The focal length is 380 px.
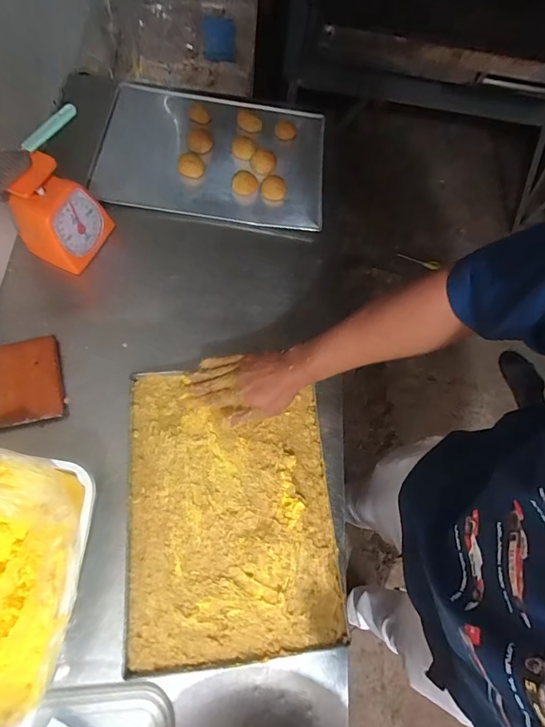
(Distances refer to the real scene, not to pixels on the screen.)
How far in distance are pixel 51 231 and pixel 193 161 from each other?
31.9cm

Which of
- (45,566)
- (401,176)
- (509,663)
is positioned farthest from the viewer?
(401,176)

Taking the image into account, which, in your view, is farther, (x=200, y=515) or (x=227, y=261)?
(x=227, y=261)

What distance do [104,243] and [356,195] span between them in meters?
1.306

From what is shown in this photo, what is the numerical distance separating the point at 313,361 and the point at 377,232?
150.7cm

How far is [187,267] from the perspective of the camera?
0.729m

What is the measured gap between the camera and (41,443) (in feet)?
1.952

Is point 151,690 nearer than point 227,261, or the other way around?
point 151,690

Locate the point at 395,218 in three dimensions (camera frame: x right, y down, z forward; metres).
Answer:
(0.579, -0.677, 1.806)

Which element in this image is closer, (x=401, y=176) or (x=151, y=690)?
(x=151, y=690)

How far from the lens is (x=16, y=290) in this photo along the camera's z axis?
682 mm

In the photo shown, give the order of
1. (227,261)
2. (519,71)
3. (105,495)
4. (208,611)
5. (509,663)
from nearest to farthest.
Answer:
1. (509,663)
2. (208,611)
3. (105,495)
4. (227,261)
5. (519,71)

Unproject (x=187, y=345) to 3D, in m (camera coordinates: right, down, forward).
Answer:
(-0.151, -0.032, 0.690)

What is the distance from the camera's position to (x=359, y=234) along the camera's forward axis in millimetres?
1800

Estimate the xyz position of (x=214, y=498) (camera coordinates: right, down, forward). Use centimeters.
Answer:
(-8.5, 20.0, 56.5)

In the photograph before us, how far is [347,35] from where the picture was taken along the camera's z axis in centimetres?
86.8

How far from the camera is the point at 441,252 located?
1.876m

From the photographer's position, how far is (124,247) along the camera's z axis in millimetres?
731

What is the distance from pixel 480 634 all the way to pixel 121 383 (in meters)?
0.579

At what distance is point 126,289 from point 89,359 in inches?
5.82

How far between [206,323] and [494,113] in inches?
54.16

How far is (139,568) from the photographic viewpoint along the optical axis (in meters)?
0.536

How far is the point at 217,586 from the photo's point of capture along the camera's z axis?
1.749 feet
